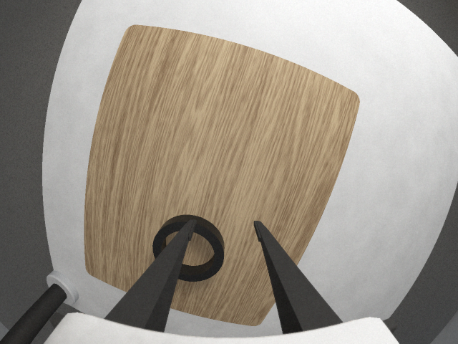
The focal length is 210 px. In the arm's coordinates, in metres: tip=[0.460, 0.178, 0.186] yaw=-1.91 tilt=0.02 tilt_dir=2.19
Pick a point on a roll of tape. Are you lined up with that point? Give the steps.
Roll of tape: pixel (202, 229)
Where the gripper would land: (226, 187)
Gap right in the picture ≈ -0.031 m
Gap up in the picture ≈ -0.051 m
Picture right, in the arm's axes = (cos(yaw), sin(yaw)) = (cos(-1.91), sin(-1.91)) = (-0.333, -0.943)
Picture up, in the arm's axes = (-sin(yaw), cos(yaw)) = (0.943, -0.333)
Move = gap right · picture right + gap up · picture up = -0.031 · (-0.333, -0.943) + (-0.051) · (0.943, -0.333) = (-0.038, 0.046) m
Target = tip + move = (0.460, 0.178) + (-0.038, 0.046) = (0.422, 0.224) m
Length of the move = √((-0.038)² + 0.046²) = 0.060 m
Lined up (within 0.02 m)? 0.060 ≥ 0.02, so no
